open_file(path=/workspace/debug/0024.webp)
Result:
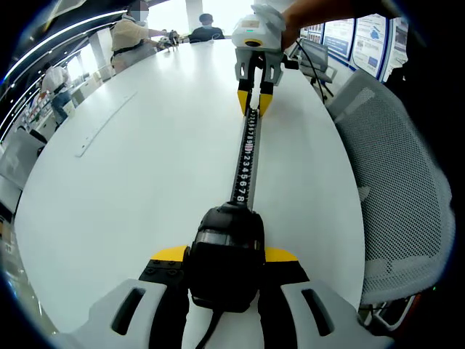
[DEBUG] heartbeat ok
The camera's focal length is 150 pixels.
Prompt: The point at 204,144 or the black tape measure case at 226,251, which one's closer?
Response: The black tape measure case at 226,251

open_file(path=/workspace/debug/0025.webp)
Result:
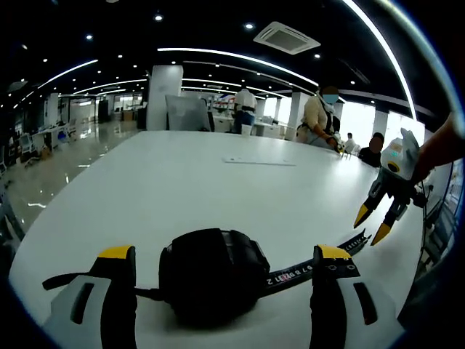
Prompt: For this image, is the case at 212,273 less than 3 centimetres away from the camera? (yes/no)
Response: No

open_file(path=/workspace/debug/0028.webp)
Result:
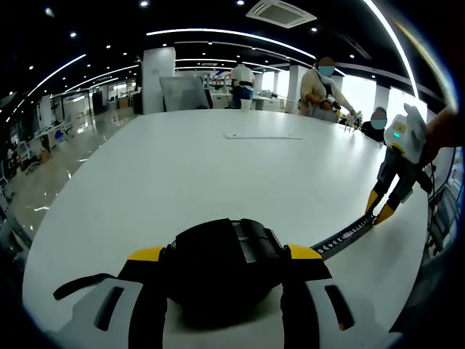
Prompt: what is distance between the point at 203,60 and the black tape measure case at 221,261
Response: Approximately 679.2 centimetres

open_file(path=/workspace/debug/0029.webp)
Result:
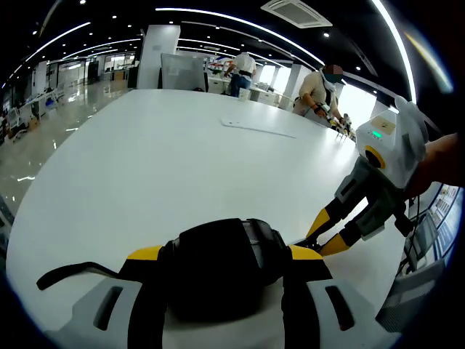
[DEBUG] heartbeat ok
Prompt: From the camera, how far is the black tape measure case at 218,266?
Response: Approximately 7.1 centimetres

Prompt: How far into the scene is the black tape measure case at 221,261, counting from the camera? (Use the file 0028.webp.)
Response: Approximately 6.6 centimetres

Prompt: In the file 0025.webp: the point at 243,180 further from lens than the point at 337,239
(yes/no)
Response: Yes

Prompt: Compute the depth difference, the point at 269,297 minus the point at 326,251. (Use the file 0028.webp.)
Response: Approximately -4.0 centimetres

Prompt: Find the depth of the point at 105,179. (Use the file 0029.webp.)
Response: Approximately 18.1 centimetres

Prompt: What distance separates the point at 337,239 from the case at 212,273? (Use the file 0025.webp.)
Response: Approximately 25.7 centimetres

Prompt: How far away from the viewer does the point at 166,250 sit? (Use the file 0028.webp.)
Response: Approximately 8.9 centimetres

